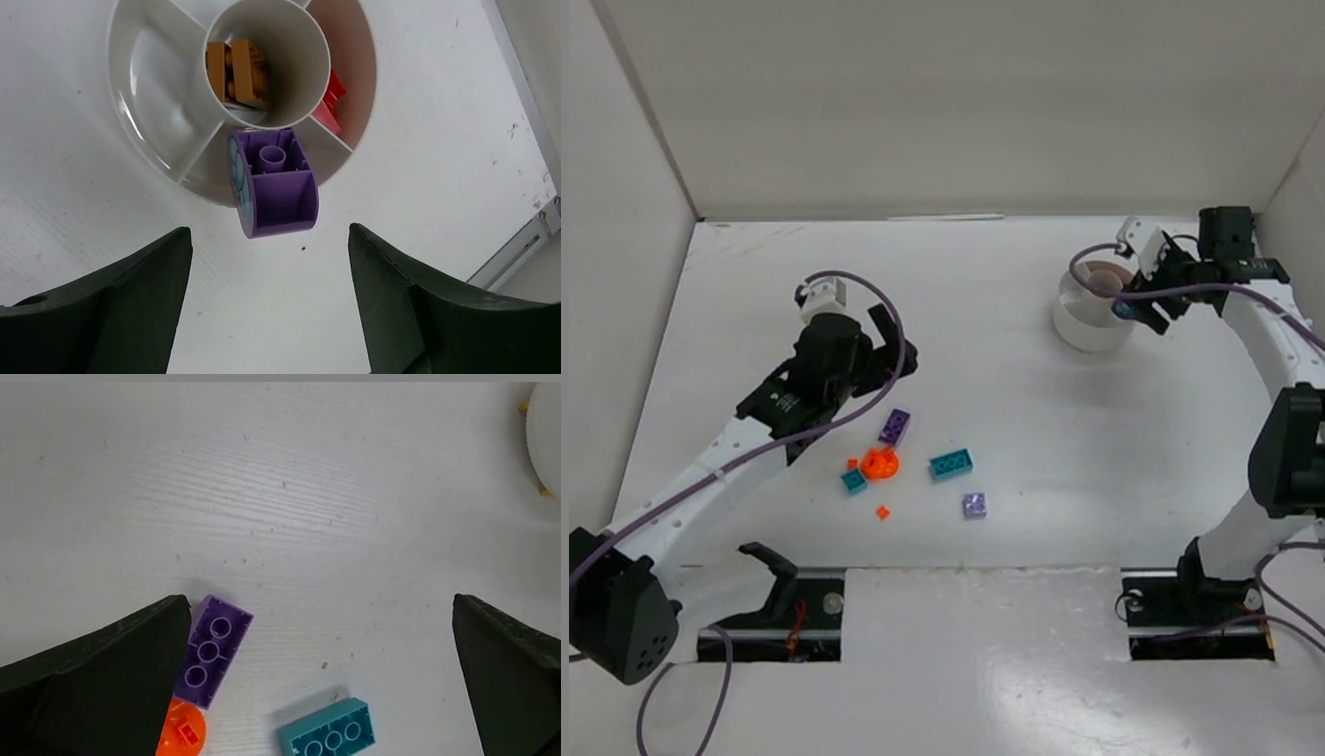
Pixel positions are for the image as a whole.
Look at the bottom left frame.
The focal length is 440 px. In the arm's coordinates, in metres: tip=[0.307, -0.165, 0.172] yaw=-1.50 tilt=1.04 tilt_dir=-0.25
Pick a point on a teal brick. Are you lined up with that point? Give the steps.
Teal brick: at (329, 737)
Going straight down, the gripper lands at: (217, 597)
Offset right in the image ≈ 0.083 m
Offset up in the image ≈ -0.101 m
Image right, in the arm's axes = (cos(yaw), sin(yaw)) = (cos(-1.50), sin(-1.50)) = (0.071, -0.997)
Image up, in the arm's axes = (-sin(yaw), cos(yaw)) = (0.997, 0.071)
Move = offset right × image right + offset up × image up = 0.083 × (0.071, -0.997) + (-0.101) × (0.997, 0.071) = (-0.095, -0.090) m
New position = tip + move = (0.307, -0.165) + (-0.095, -0.090) = (0.212, -0.255) m
Distance to move = √((-0.095)² + (-0.090)²) = 0.131 m
Lined up (within 0.02 m)? 0.131 ≥ 0.02, so no
